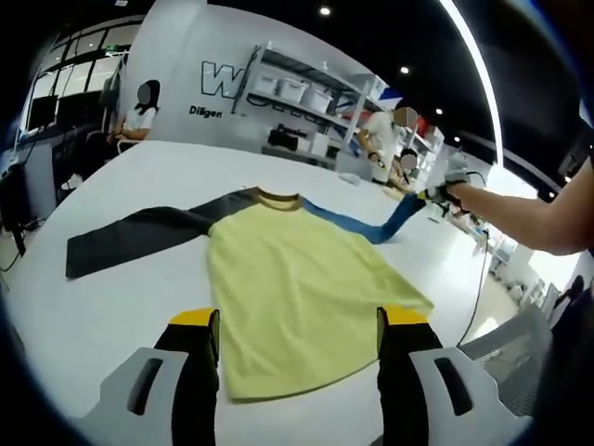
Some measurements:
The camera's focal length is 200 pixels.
Between the point at (178, 285) and the point at (423, 121), the object deeper in the scene is the point at (423, 121).
Checking the point at (325, 204) against the point at (434, 295), the one with less depth is the point at (434, 295).
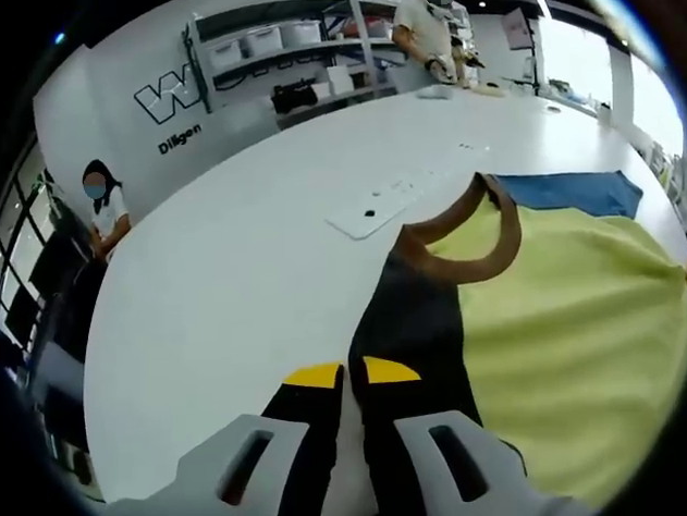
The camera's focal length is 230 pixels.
Between the point at (188, 230) and the point at (442, 290), the object deeper in the scene is the point at (188, 230).
Checking the point at (470, 234) against the point at (185, 148), the one with less depth is the point at (470, 234).
